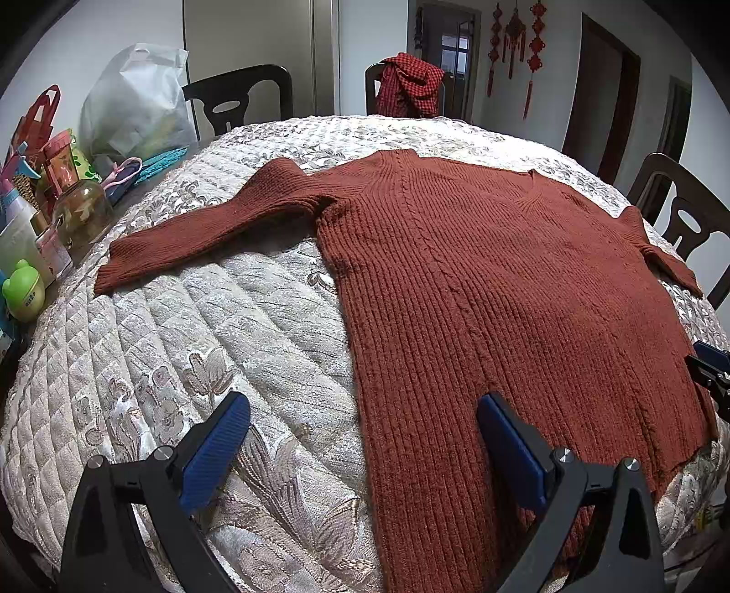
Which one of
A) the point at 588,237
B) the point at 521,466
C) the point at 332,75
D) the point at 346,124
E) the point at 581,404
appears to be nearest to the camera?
the point at 521,466

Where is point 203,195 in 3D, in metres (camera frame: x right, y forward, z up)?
(-0.182, 0.267, 0.137)

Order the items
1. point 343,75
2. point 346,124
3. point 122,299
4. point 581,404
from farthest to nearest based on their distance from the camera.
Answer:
point 343,75
point 346,124
point 122,299
point 581,404

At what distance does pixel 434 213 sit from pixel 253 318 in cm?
16.1

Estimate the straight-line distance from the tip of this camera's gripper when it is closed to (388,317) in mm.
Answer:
36

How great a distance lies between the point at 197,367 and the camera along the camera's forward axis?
0.126m

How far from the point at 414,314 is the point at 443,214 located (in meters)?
0.118

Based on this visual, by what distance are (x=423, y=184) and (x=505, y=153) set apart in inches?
12.05

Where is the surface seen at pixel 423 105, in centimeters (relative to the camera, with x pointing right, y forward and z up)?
(27.2, 94.8, 90.1)

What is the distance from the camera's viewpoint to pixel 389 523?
79mm

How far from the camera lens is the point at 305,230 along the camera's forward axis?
0.204 m

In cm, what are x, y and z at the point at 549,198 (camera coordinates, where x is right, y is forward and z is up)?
(22.9, 26.3, 14.0)

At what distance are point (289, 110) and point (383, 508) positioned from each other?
0.899m

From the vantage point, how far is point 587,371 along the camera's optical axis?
112 millimetres

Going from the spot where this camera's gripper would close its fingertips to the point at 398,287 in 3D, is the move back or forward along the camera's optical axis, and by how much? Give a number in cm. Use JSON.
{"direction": "forward", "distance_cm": 2.1}

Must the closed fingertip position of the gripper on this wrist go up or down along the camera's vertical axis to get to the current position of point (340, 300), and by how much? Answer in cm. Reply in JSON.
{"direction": "up", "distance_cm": 4.1}

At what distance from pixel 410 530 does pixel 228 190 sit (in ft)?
1.092

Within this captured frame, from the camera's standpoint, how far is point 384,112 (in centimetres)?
99.0

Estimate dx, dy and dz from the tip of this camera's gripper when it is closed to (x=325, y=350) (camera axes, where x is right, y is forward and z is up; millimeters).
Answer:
(-17, 5, 16)

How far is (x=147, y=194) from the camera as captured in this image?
0.983 feet

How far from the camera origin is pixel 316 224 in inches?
7.72

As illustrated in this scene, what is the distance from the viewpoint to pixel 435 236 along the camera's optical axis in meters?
0.185

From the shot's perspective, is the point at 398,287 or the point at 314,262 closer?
the point at 398,287

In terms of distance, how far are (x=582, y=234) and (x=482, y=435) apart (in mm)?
248

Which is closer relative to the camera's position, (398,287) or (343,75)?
(398,287)

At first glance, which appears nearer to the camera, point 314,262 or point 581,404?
point 581,404

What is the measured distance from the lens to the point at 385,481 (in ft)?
0.294
